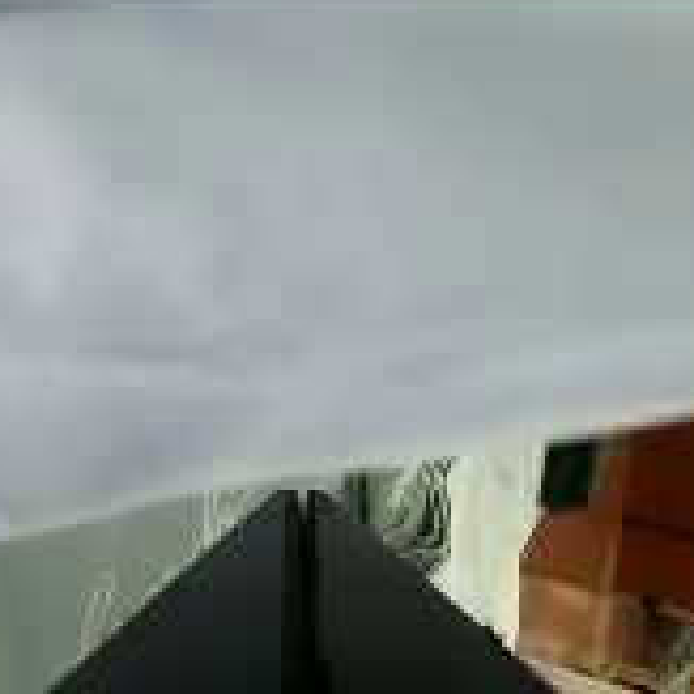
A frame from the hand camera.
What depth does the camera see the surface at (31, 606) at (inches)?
~11.7 inches.
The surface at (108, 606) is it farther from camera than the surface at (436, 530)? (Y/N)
N.
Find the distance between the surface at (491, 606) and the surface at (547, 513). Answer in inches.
~4.6 inches.
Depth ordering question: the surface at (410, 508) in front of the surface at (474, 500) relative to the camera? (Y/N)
Y.
